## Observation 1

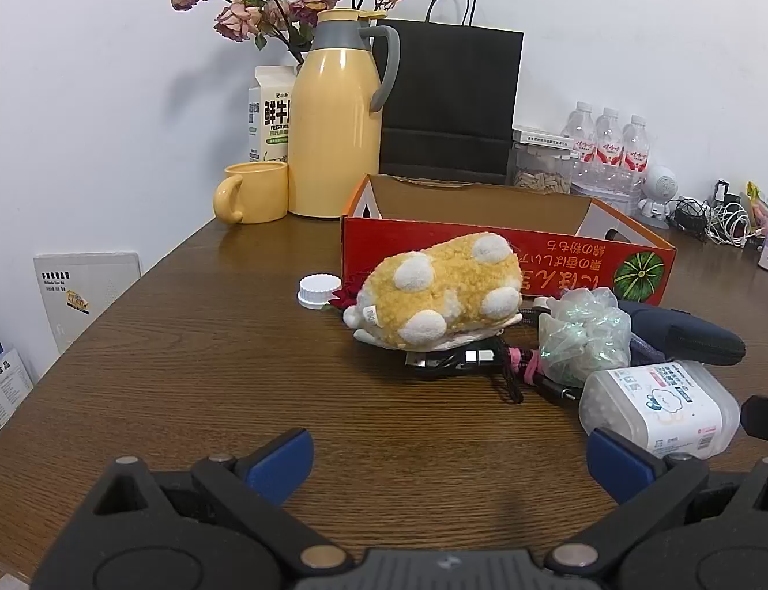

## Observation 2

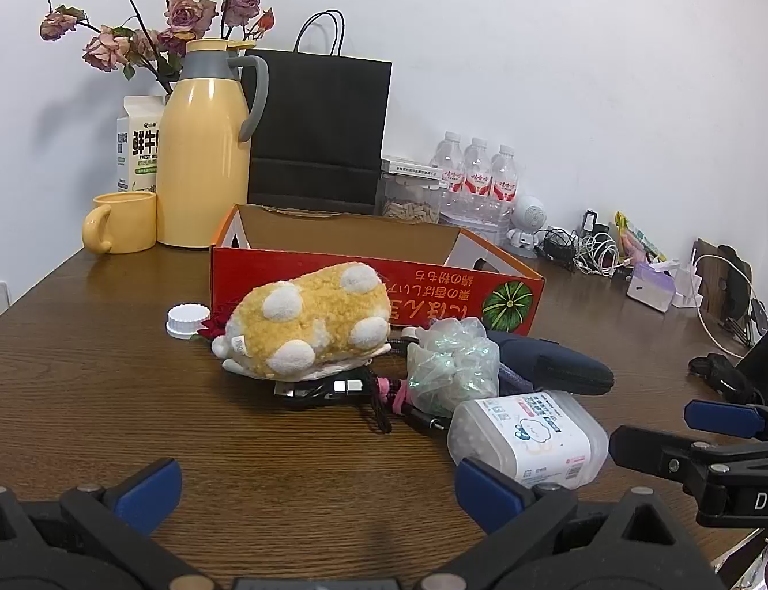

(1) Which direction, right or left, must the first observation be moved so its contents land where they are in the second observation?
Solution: left
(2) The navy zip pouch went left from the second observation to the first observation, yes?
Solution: no
